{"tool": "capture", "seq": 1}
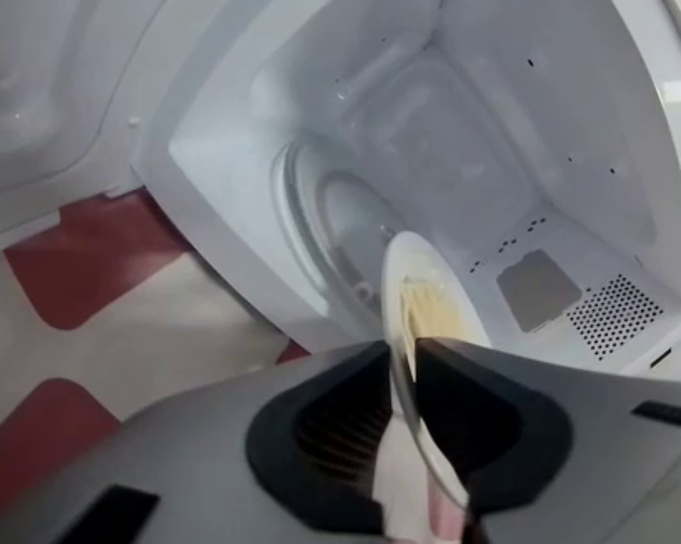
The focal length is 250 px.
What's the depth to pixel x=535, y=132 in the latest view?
The range from the camera to pixel x=535, y=132 in the latest view is 7.3 inches.
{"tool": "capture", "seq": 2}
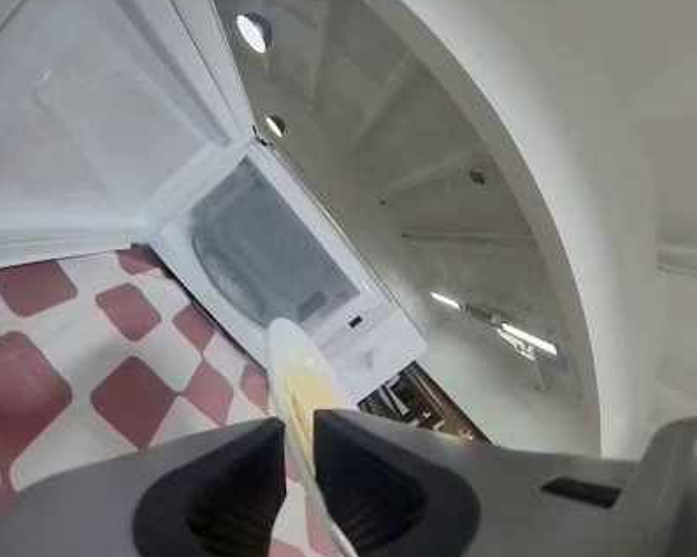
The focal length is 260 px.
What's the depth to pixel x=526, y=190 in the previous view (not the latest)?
From where the picture was taken, pixel x=526, y=190 in the previous view (not the latest) is about 11.0 inches away.
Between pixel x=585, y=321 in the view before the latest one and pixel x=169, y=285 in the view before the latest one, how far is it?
Straight-line distance, pixel x=169, y=285 in the view before the latest one to pixel x=585, y=321 in the view before the latest one: 11.5 inches.
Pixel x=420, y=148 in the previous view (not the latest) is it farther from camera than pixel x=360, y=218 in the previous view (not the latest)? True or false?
true
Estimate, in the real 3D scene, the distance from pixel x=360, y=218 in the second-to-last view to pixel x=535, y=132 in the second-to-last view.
The distance from pixel x=360, y=218 in the second-to-last view to pixel x=535, y=132 in the second-to-last view is 8.4 inches.
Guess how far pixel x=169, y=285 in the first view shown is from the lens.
From where the picture was taken, pixel x=169, y=285 in the first view shown is about 4.8 inches away.
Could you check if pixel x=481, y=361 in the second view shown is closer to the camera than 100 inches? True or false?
false
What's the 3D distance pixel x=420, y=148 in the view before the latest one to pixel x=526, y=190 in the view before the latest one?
The distance separating pixel x=420, y=148 in the view before the latest one and pixel x=526, y=190 in the view before the latest one is roughly 6.6 inches.
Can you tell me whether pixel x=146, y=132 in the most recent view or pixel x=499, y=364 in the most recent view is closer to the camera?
Weighing pixel x=146, y=132 in the most recent view against pixel x=499, y=364 in the most recent view for camera distance, the nearer is pixel x=146, y=132 in the most recent view.
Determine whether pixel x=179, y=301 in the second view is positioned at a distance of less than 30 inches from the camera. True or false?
true
